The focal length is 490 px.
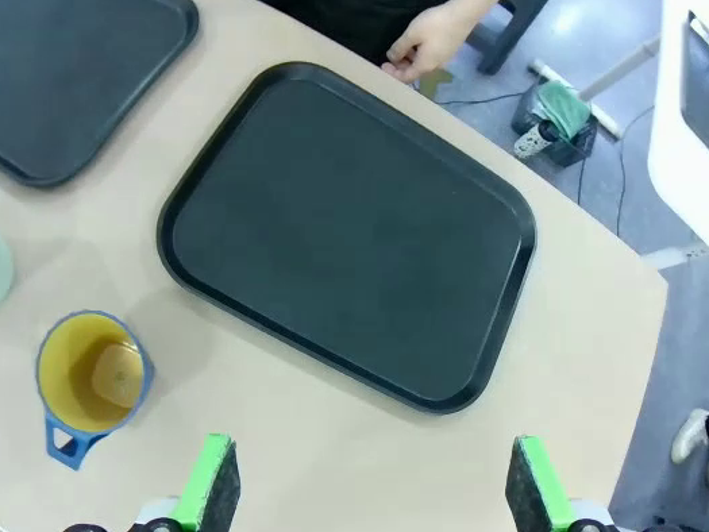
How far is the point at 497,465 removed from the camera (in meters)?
0.46

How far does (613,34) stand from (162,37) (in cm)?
242.0

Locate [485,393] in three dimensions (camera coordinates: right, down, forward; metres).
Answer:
(0.133, 0.129, 0.472)

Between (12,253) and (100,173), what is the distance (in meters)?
0.11

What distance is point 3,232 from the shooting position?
37.3cm

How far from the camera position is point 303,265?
0.45 m

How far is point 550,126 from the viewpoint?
59.56 inches

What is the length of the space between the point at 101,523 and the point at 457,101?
1654mm

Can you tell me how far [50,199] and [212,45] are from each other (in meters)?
0.23

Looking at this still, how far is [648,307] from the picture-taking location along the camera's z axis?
0.57m

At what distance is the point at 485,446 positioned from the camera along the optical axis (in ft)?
1.51

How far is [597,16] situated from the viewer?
6.784ft

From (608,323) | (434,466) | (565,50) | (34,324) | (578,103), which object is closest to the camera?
(34,324)

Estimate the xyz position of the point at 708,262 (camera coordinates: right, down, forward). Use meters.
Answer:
(1.674, -0.047, 1.889)

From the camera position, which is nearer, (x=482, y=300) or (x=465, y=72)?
(x=482, y=300)

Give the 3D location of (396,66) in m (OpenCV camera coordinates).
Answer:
(0.055, -0.278, 0.640)

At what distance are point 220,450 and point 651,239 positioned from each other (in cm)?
211.1

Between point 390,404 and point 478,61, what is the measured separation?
165.8 centimetres

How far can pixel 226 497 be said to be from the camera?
11.3 cm

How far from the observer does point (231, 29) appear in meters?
0.48

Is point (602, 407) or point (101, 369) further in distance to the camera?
point (602, 407)

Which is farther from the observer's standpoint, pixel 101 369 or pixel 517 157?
pixel 517 157

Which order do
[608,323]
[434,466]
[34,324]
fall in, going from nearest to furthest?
[34,324] → [434,466] → [608,323]
